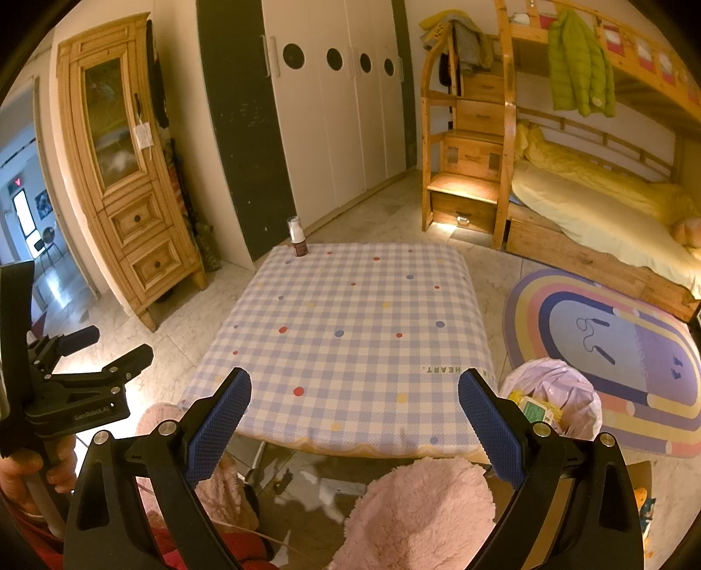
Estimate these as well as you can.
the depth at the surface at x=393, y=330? 16.8 inches.
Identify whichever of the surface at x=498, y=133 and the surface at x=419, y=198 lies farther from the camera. The surface at x=419, y=198.
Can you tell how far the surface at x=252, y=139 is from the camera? 42.2 inches.
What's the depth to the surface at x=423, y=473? 9.0 inches.
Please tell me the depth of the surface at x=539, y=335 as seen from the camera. 34.5 inches.
